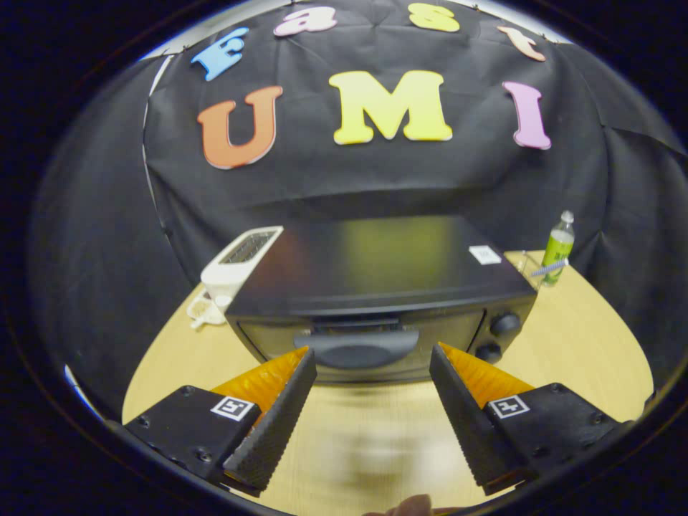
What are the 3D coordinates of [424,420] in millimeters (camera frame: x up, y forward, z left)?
(-222, 202, -88)

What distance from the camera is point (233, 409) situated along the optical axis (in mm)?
65

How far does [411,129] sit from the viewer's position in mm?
515

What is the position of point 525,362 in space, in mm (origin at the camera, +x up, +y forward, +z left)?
(-177, 233, -262)

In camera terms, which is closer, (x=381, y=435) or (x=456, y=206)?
(x=381, y=435)

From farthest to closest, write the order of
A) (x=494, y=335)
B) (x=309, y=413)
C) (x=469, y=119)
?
(x=469, y=119) > (x=309, y=413) > (x=494, y=335)

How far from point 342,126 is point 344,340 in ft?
1.970

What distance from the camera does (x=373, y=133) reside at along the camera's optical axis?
0.536 m

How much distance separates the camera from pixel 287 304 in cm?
20.4

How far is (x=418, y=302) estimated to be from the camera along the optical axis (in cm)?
18.5

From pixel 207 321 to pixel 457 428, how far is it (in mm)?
496

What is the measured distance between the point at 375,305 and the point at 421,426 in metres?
0.190

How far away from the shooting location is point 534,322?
11.76 inches

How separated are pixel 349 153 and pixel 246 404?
2.058 feet

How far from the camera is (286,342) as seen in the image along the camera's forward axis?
216 mm

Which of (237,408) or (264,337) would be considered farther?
(264,337)

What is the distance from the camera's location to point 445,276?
0.209m

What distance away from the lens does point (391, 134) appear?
529 millimetres

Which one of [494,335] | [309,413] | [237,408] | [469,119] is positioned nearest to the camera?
[237,408]

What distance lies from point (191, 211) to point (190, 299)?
0.360 metres

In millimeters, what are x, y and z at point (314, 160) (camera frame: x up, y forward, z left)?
(302, 582, 87)

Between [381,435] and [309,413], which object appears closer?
[381,435]

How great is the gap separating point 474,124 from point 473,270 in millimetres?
559
